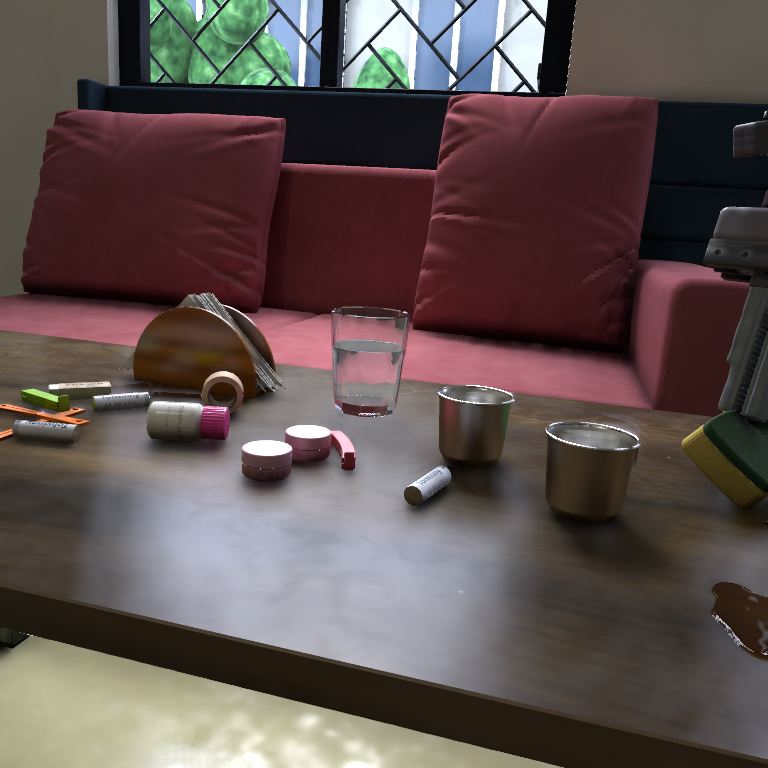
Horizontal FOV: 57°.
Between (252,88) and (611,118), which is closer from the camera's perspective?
(611,118)

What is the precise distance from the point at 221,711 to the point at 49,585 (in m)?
0.634

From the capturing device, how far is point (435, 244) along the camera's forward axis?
1.487 meters

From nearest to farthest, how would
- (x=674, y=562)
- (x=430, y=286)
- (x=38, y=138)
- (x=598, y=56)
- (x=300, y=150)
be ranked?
1. (x=674, y=562)
2. (x=430, y=286)
3. (x=598, y=56)
4. (x=300, y=150)
5. (x=38, y=138)

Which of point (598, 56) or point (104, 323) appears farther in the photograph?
point (598, 56)

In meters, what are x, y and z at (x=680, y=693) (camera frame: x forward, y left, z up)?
(0.295, -0.125, -0.130)

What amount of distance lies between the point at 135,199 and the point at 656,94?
1.273 m

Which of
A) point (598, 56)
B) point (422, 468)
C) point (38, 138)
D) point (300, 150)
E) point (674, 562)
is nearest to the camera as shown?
point (674, 562)

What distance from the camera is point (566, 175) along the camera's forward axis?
4.603ft

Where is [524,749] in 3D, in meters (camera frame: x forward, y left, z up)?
(0.286, -0.057, -0.149)

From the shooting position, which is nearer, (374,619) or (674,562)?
(374,619)

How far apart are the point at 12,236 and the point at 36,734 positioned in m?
1.776

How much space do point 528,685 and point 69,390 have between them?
1.748ft

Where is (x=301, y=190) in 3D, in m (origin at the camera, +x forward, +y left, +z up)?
(1.723, 0.203, 0.475)

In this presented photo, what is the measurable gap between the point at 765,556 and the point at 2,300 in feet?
5.323

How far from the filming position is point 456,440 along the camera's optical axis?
54.6 cm

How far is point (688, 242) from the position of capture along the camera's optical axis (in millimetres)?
1718

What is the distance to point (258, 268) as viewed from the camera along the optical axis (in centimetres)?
161.8

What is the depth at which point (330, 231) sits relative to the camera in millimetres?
1711

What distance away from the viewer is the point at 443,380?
1.080m

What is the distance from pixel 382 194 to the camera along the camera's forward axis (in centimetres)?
167.6

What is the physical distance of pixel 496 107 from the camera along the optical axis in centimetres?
148.7

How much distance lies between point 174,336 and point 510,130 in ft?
3.242
